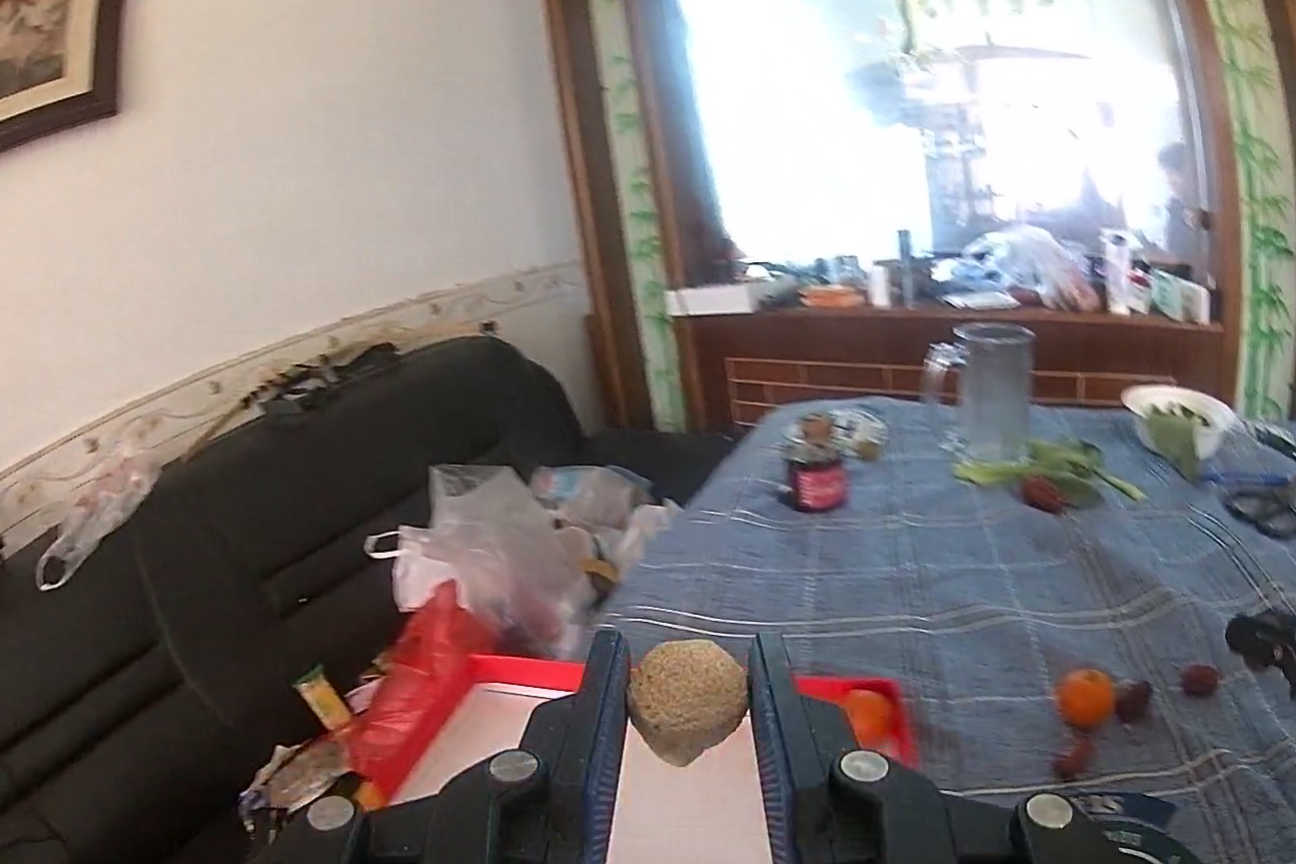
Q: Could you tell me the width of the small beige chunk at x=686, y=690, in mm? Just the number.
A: 23
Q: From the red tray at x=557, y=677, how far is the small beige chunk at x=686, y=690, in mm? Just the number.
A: 275
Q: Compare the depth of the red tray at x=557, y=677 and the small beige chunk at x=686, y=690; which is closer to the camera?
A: small beige chunk
